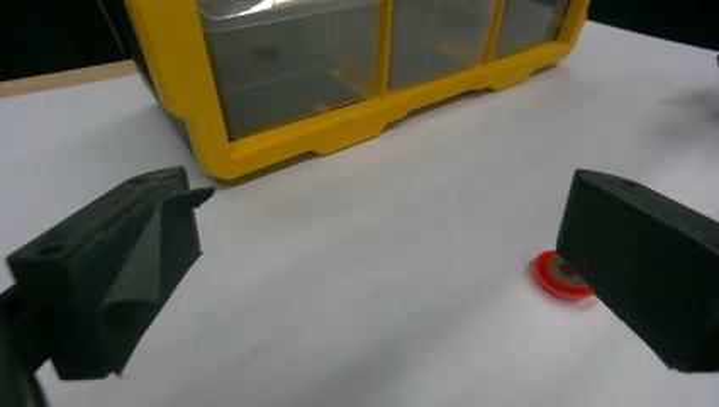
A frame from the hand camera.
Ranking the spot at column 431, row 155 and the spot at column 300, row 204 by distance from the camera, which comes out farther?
The spot at column 431, row 155.
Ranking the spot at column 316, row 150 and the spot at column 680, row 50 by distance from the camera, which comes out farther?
The spot at column 680, row 50.
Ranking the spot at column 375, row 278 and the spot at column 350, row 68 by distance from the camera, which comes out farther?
The spot at column 350, row 68.
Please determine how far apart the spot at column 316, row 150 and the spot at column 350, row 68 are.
6 cm.
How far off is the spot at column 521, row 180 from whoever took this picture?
25 cm.
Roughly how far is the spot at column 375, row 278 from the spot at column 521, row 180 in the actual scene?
13 cm.
